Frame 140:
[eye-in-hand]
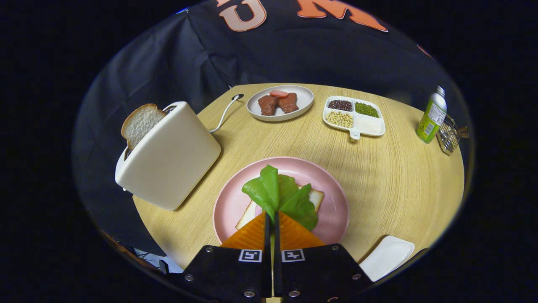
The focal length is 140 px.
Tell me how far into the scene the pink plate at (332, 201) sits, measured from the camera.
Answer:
Estimated at 18.8cm.
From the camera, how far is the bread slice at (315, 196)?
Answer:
Around 19.1cm.
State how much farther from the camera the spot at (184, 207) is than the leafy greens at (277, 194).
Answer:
10.5cm more distance.
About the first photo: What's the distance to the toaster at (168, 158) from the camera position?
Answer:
The camera is 19.4cm from the toaster at (168, 158).
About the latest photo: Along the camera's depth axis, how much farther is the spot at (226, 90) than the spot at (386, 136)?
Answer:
70.9cm.
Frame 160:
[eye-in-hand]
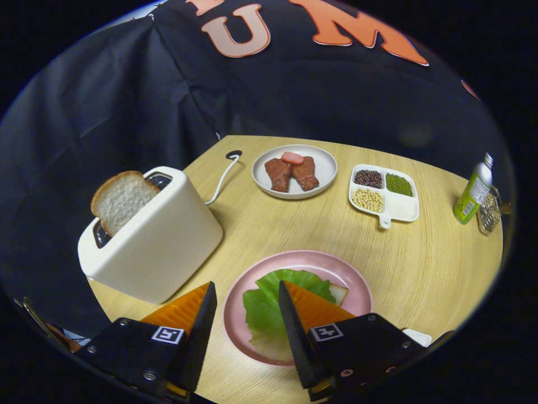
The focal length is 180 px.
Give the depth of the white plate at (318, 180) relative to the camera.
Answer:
42.1cm or so.
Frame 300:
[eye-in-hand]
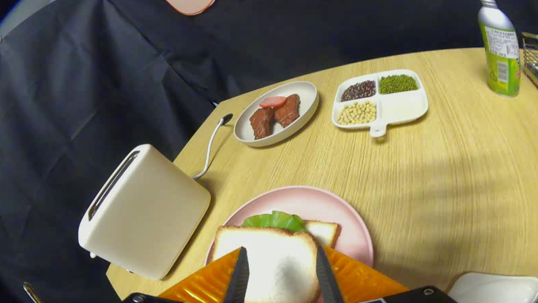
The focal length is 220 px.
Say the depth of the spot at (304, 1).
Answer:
50.9cm from the camera.
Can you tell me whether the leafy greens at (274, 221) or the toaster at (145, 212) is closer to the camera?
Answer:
The leafy greens.
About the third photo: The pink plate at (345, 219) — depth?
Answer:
It's 21.7cm away.
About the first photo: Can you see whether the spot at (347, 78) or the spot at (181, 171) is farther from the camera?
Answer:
That's the spot at (347, 78).
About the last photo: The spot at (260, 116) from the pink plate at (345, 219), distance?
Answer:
approx 33.2cm
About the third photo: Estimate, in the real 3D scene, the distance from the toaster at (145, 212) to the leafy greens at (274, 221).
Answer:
It comes to 19.5cm.
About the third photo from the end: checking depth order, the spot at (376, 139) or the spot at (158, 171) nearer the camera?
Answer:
The nearer one is the spot at (158, 171).
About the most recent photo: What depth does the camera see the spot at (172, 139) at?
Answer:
About 112.5cm.
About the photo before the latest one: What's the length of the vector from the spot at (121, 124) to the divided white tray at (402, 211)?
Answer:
Estimated: 114.4cm.
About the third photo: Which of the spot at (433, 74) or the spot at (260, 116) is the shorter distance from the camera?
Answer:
The nearer one is the spot at (433, 74).
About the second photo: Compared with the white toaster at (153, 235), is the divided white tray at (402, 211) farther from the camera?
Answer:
Yes
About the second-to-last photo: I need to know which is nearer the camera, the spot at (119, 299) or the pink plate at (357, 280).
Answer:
That's the pink plate at (357, 280).
